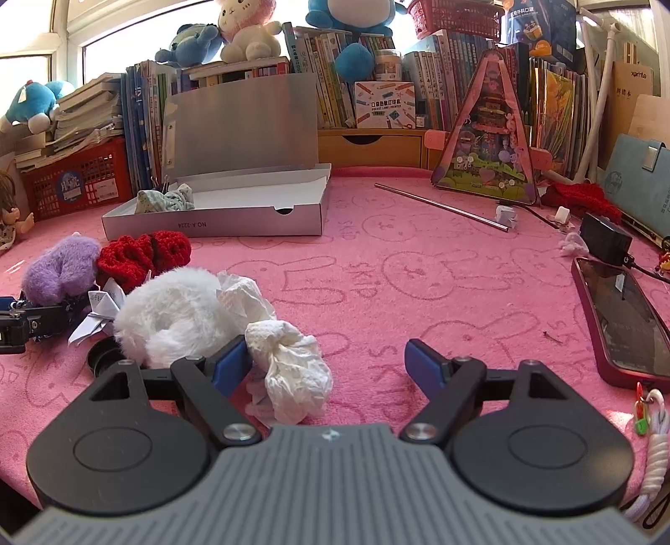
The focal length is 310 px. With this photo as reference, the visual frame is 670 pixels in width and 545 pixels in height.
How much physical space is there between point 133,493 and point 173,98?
670 mm

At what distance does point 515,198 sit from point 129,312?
51.1cm

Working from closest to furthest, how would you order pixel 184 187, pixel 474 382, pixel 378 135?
pixel 474 382 → pixel 184 187 → pixel 378 135

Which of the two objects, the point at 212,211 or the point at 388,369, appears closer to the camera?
the point at 388,369

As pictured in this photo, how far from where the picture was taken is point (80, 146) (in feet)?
1.357

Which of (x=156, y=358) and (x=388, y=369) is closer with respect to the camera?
(x=156, y=358)

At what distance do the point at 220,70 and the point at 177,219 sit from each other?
1.252 ft

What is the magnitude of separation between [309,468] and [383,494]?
1.4 centimetres

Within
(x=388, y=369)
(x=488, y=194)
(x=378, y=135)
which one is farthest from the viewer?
(x=378, y=135)

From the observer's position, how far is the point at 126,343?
0.467 ft

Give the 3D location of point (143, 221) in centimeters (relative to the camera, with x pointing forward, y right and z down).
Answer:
(32.3, -22.7, -5.4)

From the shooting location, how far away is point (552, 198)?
16.07 inches

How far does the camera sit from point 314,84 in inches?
19.73

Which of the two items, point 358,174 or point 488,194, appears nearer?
point 488,194

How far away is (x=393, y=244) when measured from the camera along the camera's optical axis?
0.994 ft

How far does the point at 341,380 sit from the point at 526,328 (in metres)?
0.131

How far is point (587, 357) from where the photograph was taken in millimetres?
147

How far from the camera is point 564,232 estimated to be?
0.322m

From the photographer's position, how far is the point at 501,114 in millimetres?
392

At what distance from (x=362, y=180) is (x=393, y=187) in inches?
2.53

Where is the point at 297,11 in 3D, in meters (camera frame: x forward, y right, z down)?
(0.513, -0.077, -0.564)

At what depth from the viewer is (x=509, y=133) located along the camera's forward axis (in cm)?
40.2

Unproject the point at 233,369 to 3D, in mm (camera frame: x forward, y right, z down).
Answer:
(108, -37, 38)
